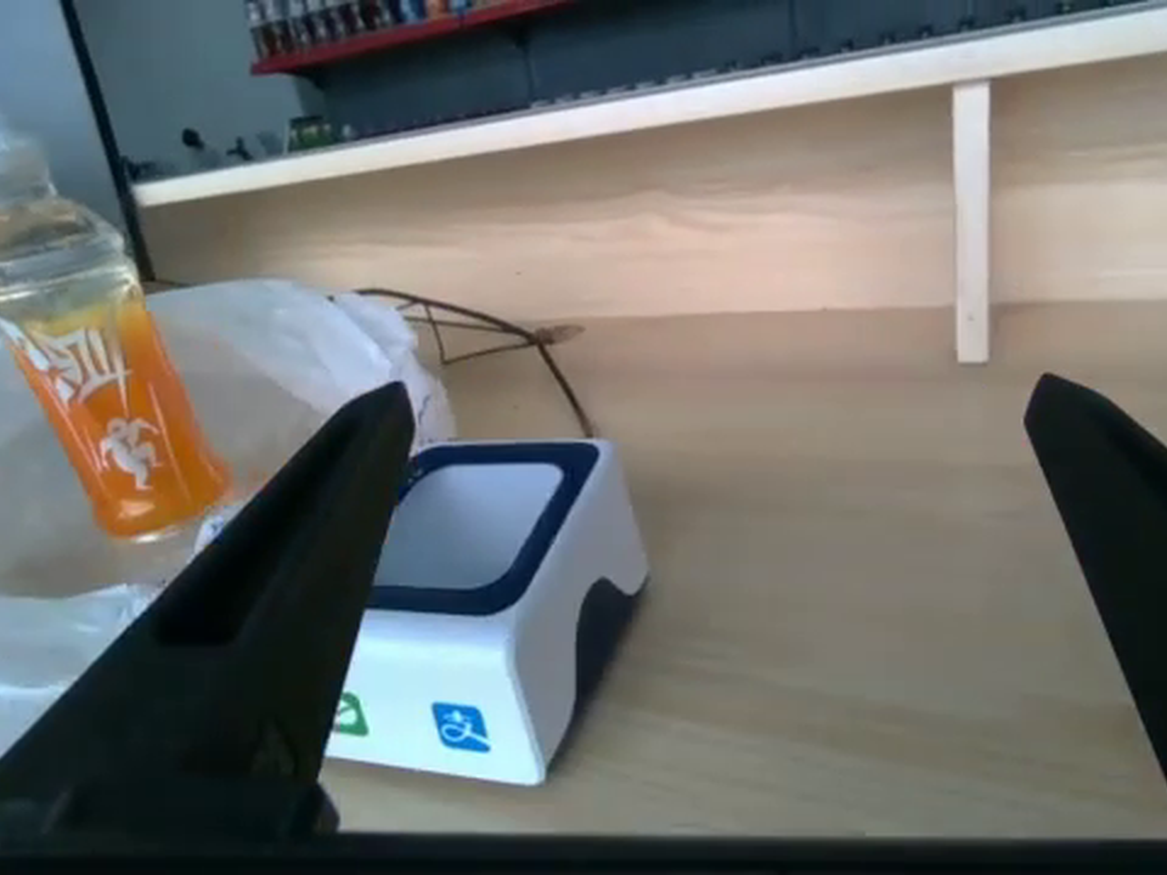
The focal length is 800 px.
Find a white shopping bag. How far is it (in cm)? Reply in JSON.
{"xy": [283, 329], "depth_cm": 50.5}
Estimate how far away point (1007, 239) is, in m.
0.488
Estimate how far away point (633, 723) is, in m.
0.271
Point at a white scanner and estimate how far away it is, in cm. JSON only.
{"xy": [489, 608], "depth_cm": 24.3}
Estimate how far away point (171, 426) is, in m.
0.430
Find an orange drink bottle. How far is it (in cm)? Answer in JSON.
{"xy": [88, 341], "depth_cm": 39.4}
